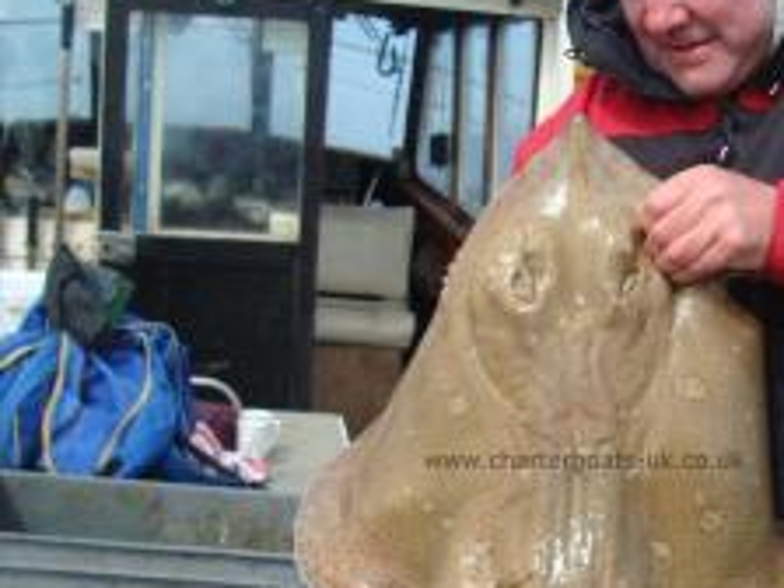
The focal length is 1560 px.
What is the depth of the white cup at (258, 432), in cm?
520.3
